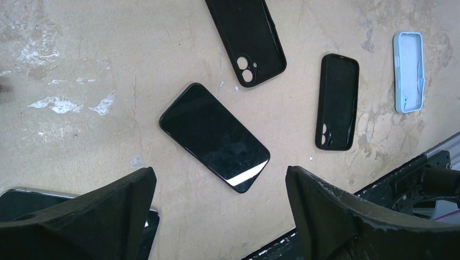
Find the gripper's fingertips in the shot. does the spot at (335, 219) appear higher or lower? lower
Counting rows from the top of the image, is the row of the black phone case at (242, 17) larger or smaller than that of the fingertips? smaller
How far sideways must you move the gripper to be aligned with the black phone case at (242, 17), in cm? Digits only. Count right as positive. 1.9
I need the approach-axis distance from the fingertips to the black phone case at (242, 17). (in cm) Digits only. 23.0
